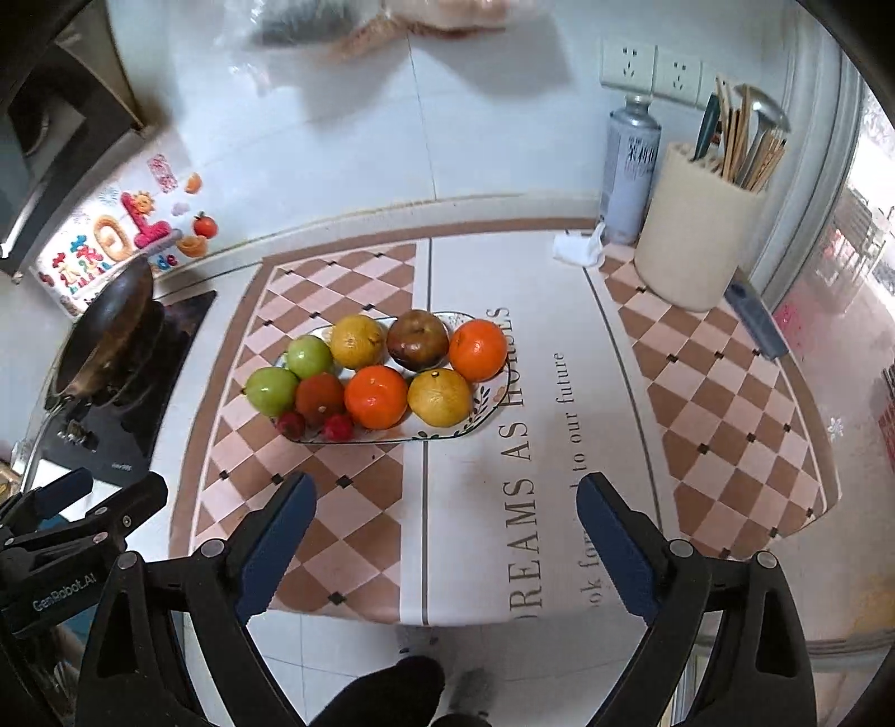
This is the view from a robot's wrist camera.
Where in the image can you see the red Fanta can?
I can't answer that: there isn't a red Fanta can in the photo.
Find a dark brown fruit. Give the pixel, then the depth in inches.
(418,340), 13in
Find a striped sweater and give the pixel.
There isn't a striped sweater in this view.
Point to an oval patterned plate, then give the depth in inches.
(493,406), 13in
